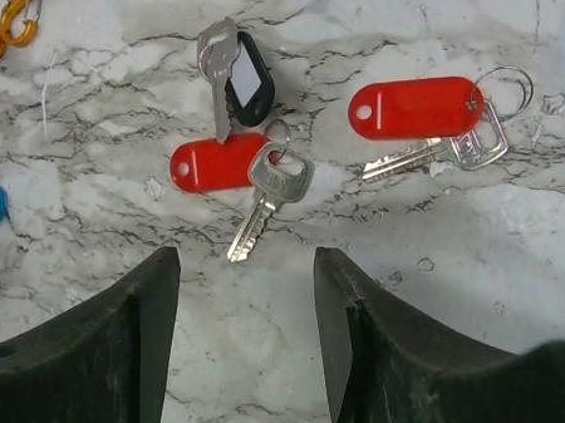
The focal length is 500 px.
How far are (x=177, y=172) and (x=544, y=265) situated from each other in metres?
0.148

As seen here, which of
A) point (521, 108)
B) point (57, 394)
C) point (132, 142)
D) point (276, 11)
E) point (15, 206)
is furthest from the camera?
point (15, 206)

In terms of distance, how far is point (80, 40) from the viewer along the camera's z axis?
239 millimetres

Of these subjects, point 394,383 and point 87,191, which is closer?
point 394,383

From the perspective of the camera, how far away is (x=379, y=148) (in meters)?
0.191

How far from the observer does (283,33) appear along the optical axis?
205 mm

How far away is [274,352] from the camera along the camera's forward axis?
0.203m

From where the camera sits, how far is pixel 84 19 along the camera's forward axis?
0.239 m

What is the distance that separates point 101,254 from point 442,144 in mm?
159

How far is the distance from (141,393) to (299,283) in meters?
0.102

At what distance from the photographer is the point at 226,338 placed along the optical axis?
8.25 inches

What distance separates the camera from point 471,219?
0.591 feet

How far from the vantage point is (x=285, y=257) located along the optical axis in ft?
0.663

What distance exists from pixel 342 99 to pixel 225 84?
4.9cm

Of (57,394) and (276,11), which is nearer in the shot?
(57,394)

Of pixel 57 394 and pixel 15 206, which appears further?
pixel 15 206

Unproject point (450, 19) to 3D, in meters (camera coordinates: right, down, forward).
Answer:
(0.063, -0.072, 0.184)

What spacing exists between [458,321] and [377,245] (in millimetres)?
40

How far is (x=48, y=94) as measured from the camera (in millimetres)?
245

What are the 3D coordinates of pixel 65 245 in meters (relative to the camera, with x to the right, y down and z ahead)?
(-0.106, 0.017, 0.238)

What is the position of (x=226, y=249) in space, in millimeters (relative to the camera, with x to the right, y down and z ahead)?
(-24, 16, 211)

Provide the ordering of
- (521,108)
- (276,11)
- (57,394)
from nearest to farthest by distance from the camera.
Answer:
1. (57,394)
2. (521,108)
3. (276,11)

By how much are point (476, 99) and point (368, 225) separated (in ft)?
0.196
